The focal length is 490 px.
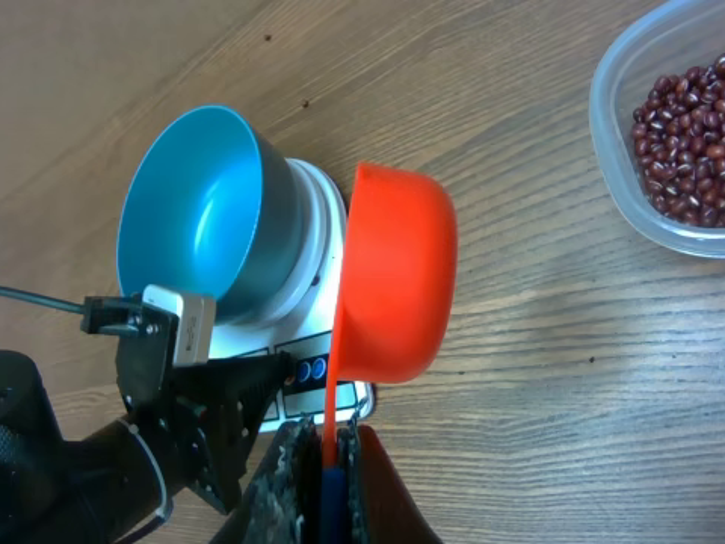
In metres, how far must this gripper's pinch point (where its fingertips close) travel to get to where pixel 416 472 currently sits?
0.244

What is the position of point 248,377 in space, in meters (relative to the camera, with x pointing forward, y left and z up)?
(0.321, 0.076, -0.069)

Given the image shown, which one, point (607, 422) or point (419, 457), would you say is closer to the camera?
point (607, 422)

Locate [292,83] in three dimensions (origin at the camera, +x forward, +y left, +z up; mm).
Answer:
(463, 67, 179)

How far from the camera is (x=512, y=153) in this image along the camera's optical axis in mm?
324

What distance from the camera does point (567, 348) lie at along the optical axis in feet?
0.926

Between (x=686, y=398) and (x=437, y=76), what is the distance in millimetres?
264

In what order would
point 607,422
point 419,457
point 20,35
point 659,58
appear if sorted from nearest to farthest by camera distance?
1. point 659,58
2. point 607,422
3. point 419,457
4. point 20,35

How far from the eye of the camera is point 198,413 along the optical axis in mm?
270

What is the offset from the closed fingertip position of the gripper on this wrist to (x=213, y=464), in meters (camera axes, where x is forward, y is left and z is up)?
(0.172, 0.078, -0.072)

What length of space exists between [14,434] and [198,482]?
12.3 centimetres

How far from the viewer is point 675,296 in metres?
0.258

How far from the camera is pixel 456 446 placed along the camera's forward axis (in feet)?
1.003

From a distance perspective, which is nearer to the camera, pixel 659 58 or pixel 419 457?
pixel 659 58

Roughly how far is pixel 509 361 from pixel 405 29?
275 millimetres

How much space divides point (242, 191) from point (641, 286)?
29.2 centimetres

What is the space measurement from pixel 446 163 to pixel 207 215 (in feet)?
0.683

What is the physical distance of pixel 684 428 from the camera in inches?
9.64

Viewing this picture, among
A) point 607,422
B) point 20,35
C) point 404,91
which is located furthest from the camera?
point 20,35

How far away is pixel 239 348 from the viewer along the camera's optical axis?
0.399 meters

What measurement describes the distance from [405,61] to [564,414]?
11.14 inches

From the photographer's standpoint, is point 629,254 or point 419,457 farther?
point 419,457

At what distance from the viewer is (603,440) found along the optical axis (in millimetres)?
263

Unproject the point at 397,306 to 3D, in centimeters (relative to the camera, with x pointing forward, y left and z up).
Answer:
(11.3, -0.8, -0.8)

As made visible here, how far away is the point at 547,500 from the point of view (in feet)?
0.891

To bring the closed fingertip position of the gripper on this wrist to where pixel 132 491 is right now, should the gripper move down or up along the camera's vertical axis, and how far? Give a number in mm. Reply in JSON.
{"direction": "down", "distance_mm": 80}

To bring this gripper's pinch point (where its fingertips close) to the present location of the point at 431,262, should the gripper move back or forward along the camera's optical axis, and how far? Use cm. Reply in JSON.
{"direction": "forward", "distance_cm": 2.0}
